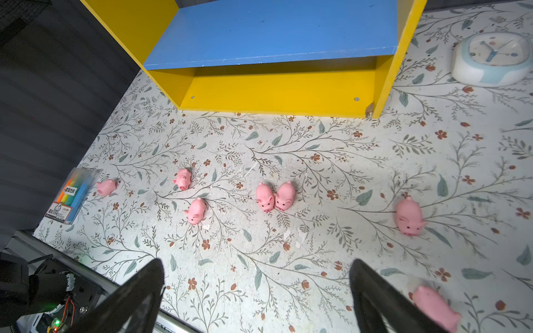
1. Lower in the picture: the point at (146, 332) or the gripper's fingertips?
the point at (146, 332)
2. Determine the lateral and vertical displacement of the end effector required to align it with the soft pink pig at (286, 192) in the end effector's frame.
right: 5.5cm and down: 10.6cm
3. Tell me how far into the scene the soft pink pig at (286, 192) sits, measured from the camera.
33.0cm
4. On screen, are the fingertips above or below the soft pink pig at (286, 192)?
below
